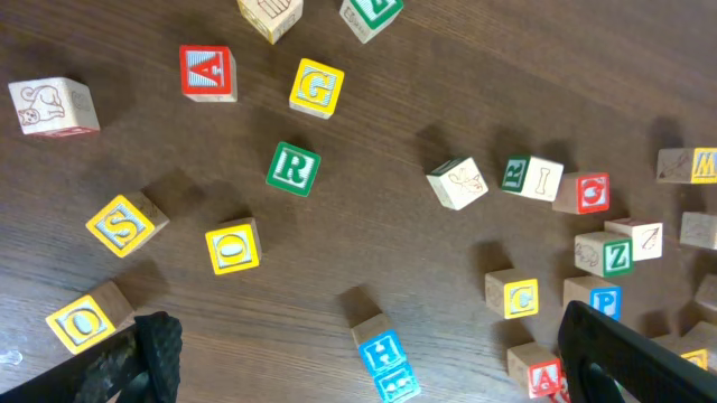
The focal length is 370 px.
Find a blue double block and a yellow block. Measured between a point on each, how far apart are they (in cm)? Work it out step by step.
Blue double block: at (382, 352), depth: about 27.4 cm
Yellow block: at (521, 306), depth: about 29.4 cm
Gap across the image: about 11.8 cm
Depth gap = 29.4 - 27.4 = 2.0 cm
Straight-line distance = sqrt(gap across the image^2 + depth gap^2) = sqrt(11.8^2 + 2.0^2) = 12.0 cm
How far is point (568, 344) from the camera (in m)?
0.090
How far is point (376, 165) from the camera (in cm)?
29.0
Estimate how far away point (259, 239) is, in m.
0.276
